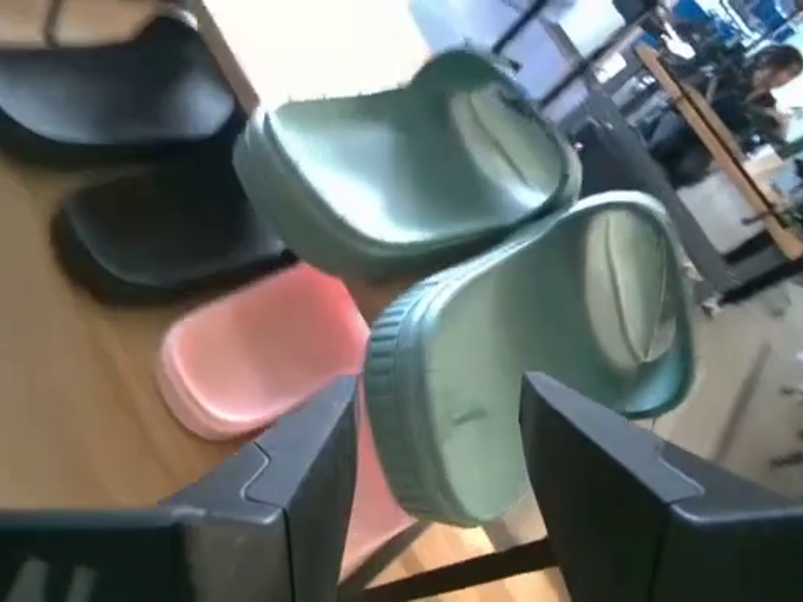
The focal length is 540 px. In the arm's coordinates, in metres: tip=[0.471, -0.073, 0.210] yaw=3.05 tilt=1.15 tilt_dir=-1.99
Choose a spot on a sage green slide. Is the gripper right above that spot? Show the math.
Sage green slide: pixel (393, 176)
Where the gripper would land: (135, 589)
Offset right in the image: about 0.026 m
Offset up in the image: about 0.146 m
Image right, in the arm's axes = (cos(yaw), sin(yaw)) = (cos(3.05), sin(3.05)) = (-0.996, 0.091)
Image up, in the arm's axes = (-sin(yaw), cos(yaw)) = (-0.091, -0.996)
Move = offset right * image right + offset up * image up = 0.026 * (-0.996, 0.091) + 0.146 * (-0.091, -0.996) = (-0.039, -0.143) m
Goal = tip + move = (0.471, -0.073) + (-0.039, -0.143) = (0.432, -0.216) m
Length of the move = sqrt((-0.039)^2 + (-0.143)^2) = 0.148 m
Lined up (within 0.02 m)? 0.148 >= 0.02, so no
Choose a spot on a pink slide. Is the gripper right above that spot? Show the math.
Pink slide: pixel (260, 348)
Where the gripper would land: (135, 589)
Offset right in the image: about 0.030 m
Offset up in the image: about 0.134 m
Image right, in the arm's axes = (cos(yaw), sin(yaw)) = (cos(3.05), sin(3.05)) = (-0.996, 0.091)
Image up, in the arm's axes = (-sin(yaw), cos(yaw)) = (-0.091, -0.996)
Move = offset right * image right + offset up * image up = 0.030 * (-0.996, 0.091) + 0.134 * (-0.091, -0.996) = (-0.042, -0.131) m
Goal = tip + move = (0.471, -0.073) + (-0.042, -0.131) = (0.429, -0.204) m
Length of the move = sqrt((-0.042)^2 + (-0.131)^2) = 0.138 m
Lined up (within 0.02 m)? 0.138 >= 0.02, so no
